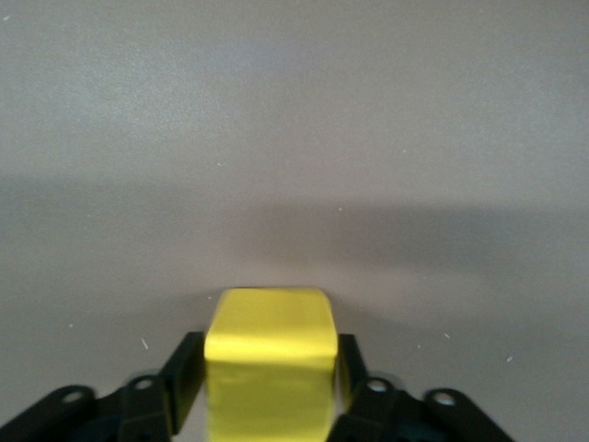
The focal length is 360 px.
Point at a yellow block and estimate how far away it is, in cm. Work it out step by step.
Pixel: (269, 364)
Edges: (205, 364), (336, 364)
Apparent span = 336 - 205 = 131 px
Actual span ~ 5.0 cm
Distance = focal length * actual span / apparent span = 360 * 5.0 / 131 = 13.7 cm
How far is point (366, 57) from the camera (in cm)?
16.0
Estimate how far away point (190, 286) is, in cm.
17.8
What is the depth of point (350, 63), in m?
0.160
